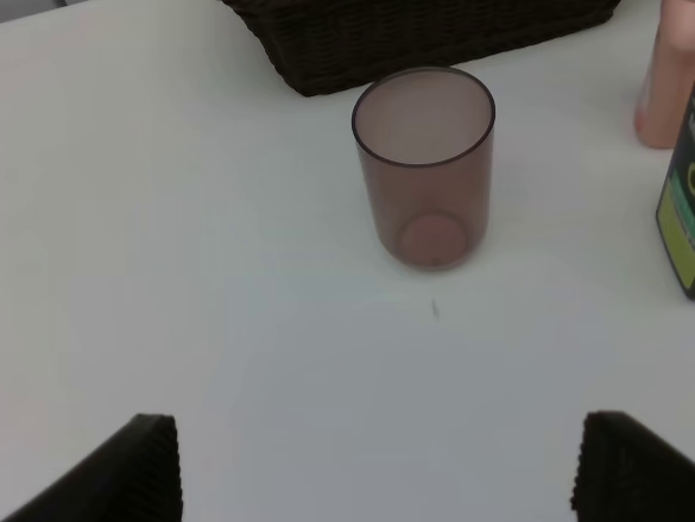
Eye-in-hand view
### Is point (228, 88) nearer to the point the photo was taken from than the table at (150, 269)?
No

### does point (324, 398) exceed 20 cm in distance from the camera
Yes

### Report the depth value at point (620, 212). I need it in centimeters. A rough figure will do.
Around 41 cm

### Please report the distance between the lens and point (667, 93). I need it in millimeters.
Around 395 mm

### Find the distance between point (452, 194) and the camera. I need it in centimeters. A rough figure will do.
Around 34 cm

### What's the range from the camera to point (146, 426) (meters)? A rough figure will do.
Around 0.11 m

